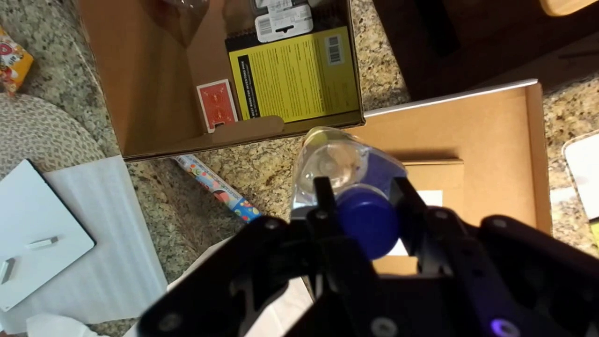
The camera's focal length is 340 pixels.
Is the surface at column 407, row 115 nearer to the camera than the blue cap, or the other way round? Tell me briefly. -> The blue cap, it seems.
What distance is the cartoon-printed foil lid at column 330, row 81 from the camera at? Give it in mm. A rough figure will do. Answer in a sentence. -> I don't see a cartoon-printed foil lid.
At what distance from the camera does the surface at column 265, row 213 appear? Give it in mm. A rough figure will do. Tell me briefly. -> Estimated at 707 millimetres.
If I'm looking through this camera, how far away is the surface at column 586, row 18? Give it in mm. A rough figure will do. Tell me briefly. -> Roughly 542 millimetres.
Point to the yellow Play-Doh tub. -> I can't see the yellow Play-Doh tub here.
What is the distance between the camera and the shallow cardboard tray at column 496, row 135? Give it in mm. A rough figure will do. Answer in a sentence. -> It's 598 millimetres away.
